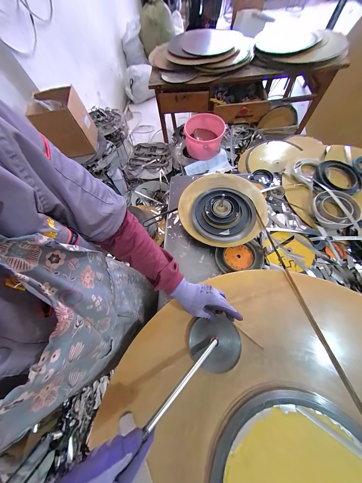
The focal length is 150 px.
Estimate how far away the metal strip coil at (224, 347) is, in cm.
35.7
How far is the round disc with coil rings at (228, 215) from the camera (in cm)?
52.0
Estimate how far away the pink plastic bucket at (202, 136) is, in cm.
87.2
